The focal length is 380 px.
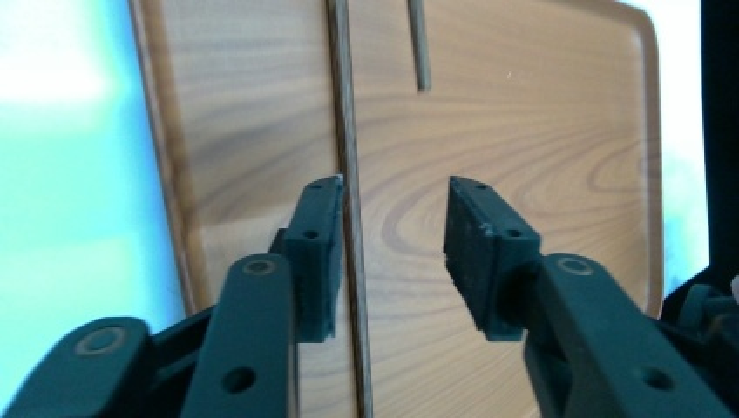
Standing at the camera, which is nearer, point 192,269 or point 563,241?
point 192,269

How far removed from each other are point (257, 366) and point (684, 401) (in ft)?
0.181

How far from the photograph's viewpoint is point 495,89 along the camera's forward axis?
19.9 cm

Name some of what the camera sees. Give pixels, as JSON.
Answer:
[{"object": "stick", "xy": [349, 175]}]

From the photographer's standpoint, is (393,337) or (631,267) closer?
(393,337)

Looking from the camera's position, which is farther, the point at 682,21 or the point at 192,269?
the point at 682,21

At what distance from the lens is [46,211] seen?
9.6 cm

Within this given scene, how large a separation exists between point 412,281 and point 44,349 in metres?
0.125

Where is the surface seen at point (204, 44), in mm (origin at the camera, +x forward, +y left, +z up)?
(114, 50, 50)

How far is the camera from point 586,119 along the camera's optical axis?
262mm

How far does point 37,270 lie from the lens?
0.313 feet

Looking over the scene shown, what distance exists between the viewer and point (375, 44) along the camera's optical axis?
15.1cm

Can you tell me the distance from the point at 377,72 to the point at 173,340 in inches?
4.79

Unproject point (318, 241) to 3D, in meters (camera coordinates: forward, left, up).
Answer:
(0.077, 0.010, -0.006)

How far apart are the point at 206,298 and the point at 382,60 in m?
0.111

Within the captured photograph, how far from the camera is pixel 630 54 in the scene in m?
0.306

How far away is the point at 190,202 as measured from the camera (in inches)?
4.47

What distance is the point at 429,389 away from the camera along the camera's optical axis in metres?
0.178
